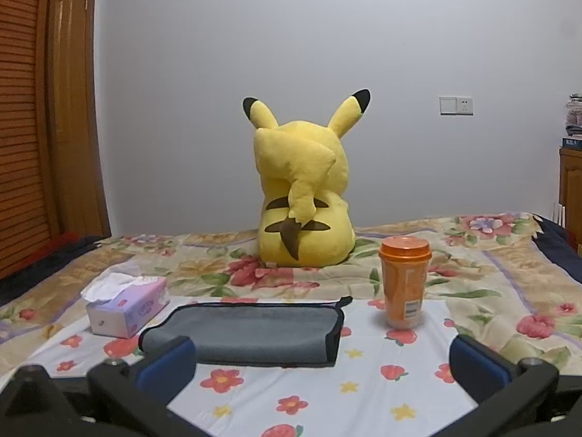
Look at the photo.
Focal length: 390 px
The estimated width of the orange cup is 2.6 inches.
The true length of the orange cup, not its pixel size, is 5.7 inches.
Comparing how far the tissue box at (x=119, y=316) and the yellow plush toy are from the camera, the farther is the yellow plush toy.
